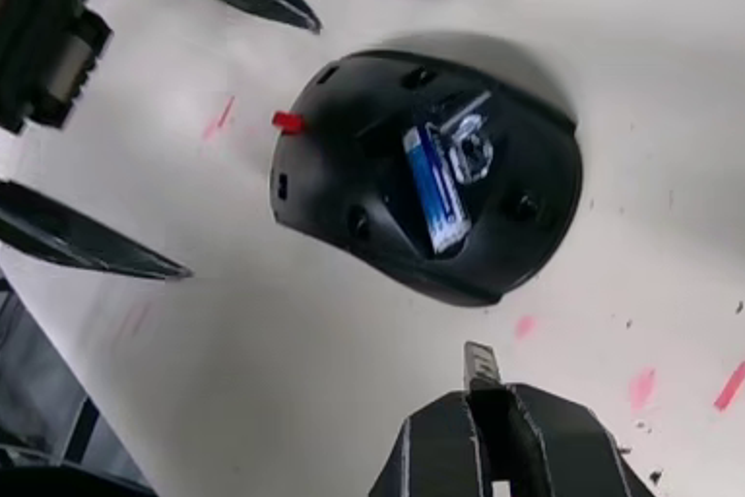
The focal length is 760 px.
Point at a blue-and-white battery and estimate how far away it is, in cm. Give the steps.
Pixel: (449, 226)
Edges: (419, 125), (453, 242)
Size in the image = sqrt((453 - 419)^2 + (242 - 125)^2) = 122 px
True size ≈ 3.2 cm
Depth = focal length * true size / size in the image = 760 * 3.2 / 122 = 19.9 cm
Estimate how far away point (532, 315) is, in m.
0.195
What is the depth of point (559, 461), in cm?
7.6
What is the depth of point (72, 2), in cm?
20.9
